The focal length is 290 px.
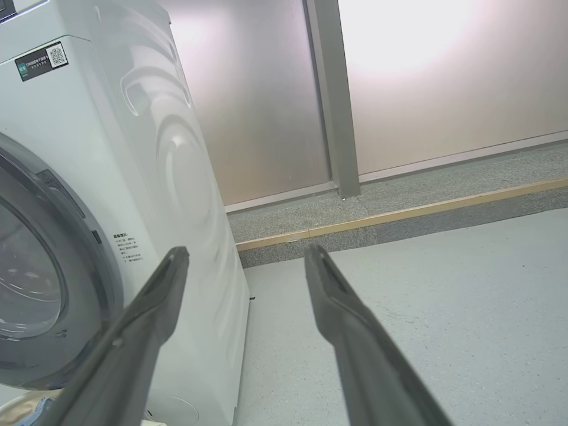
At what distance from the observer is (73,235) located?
349 mm

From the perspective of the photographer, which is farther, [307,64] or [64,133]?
[307,64]

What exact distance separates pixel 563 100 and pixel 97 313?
6.324ft

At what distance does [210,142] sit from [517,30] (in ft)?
4.435

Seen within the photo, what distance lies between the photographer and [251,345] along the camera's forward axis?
31.21 inches

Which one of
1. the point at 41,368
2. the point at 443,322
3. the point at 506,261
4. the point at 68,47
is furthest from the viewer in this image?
the point at 506,261

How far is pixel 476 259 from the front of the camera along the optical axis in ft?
3.230

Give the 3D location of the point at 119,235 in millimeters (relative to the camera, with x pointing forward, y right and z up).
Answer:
(392, -239, -33)

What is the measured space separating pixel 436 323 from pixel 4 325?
96.0 centimetres

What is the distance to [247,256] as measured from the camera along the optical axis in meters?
1.133

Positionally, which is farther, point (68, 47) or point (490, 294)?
point (490, 294)

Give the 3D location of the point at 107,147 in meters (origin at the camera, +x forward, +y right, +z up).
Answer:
(0.349, -0.229, 0.086)

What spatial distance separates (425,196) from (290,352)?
82.4 centimetres

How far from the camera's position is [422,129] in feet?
4.457

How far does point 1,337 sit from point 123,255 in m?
0.321

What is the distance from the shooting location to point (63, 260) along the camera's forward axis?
36.8cm

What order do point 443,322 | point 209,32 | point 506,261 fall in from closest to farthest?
1. point 443,322
2. point 506,261
3. point 209,32

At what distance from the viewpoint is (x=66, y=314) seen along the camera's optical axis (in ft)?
1.381

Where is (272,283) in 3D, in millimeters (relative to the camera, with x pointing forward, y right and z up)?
(1040, -45, -250)

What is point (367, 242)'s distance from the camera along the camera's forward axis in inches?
46.37

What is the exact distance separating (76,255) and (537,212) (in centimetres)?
145.9

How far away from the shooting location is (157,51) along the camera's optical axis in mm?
550

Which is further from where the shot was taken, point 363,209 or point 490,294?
point 363,209
